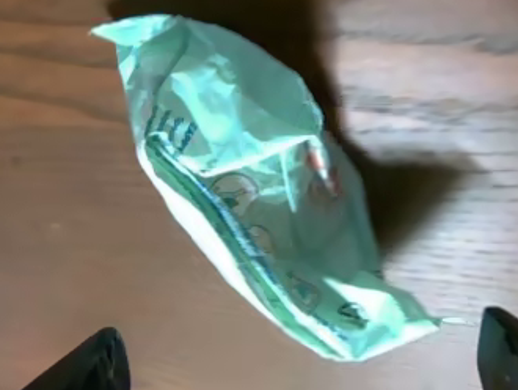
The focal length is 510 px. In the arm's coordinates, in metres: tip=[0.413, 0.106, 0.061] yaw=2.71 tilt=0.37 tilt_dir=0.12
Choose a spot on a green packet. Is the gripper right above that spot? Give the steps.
Green packet: pixel (255, 176)
Spot straight below the gripper: (359, 171)
Gap right in the image ≈ -0.022 m
Gap up in the image ≈ 0.009 m
Image right, in the arm's axes = (cos(yaw), sin(yaw)) = (cos(2.71), sin(2.71)) = (-0.908, 0.418)
Image up, in the arm's axes = (-sin(yaw), cos(yaw)) = (-0.418, -0.908)
Move = gap right × image right + gap up × image up = -0.022 × (-0.908, 0.418) + 0.009 × (-0.418, -0.908) = (0.016, -0.017) m
Target = tip + move = (0.413, 0.106) + (0.016, -0.017) = (0.429, 0.089) m
Distance to move = √(0.016² + (-0.017)²) = 0.023 m
Lined up (within 0.02 m)? 0.023 ≥ 0.02, so no
